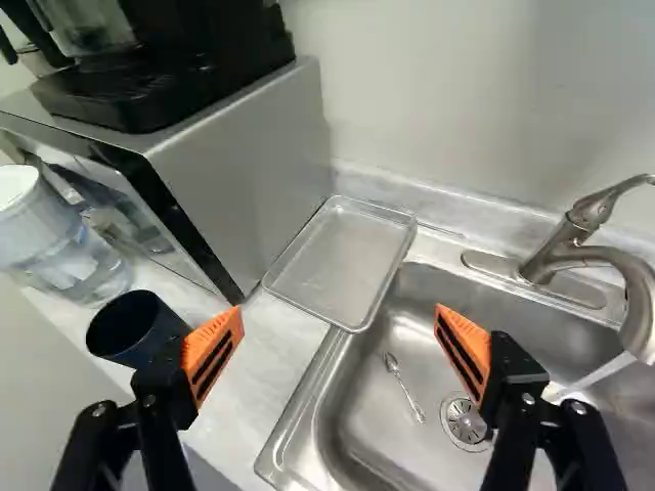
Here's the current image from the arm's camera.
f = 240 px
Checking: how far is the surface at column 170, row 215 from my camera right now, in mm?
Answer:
Roughly 279 millimeters from the viewpoint.
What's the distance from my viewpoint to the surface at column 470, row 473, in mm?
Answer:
I'd say 474 millimeters.
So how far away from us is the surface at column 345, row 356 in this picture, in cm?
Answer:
The surface at column 345, row 356 sits about 42.2 centimeters away.
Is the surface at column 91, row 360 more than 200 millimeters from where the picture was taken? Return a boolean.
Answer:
true
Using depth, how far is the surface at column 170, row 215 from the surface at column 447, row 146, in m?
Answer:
Roughly 0.494 meters in a straight line.
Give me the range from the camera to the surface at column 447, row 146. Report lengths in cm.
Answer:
Roughly 48.7 centimeters.
